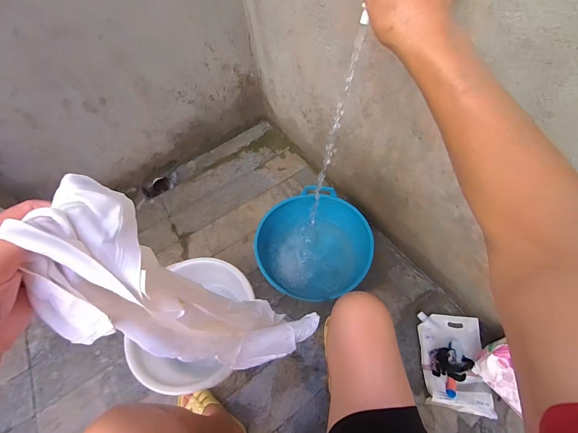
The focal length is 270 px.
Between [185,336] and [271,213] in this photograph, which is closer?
[185,336]

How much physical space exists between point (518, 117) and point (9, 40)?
1237mm

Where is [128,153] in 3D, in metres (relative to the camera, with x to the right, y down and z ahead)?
(-0.701, -0.279, 1.231)

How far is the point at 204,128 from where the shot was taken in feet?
4.445

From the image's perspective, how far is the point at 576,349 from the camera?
0.542ft

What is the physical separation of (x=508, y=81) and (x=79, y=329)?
0.666m

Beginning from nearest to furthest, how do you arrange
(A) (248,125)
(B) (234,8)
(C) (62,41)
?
(C) (62,41) → (B) (234,8) → (A) (248,125)

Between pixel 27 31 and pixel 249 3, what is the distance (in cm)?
70.8

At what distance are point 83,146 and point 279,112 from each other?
815 mm

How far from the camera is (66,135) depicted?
3.402ft

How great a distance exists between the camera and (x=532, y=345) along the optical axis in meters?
0.191

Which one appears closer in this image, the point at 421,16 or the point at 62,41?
the point at 421,16

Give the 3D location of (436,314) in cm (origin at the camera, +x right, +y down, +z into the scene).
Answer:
(50.2, 33.1, 90.7)

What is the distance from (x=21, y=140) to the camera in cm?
95.5

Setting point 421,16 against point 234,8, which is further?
point 234,8

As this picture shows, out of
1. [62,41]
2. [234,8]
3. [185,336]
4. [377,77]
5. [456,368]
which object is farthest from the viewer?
[234,8]

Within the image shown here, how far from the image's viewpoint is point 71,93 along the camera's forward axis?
976mm

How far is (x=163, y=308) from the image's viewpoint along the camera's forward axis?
0.981 ft

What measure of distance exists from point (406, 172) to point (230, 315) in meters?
0.621

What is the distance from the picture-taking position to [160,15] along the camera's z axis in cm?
97.5

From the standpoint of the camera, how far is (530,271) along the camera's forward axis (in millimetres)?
191

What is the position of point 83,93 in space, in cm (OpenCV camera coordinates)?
(-71.6, -43.2, 99.1)

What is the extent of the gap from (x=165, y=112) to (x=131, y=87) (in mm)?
155
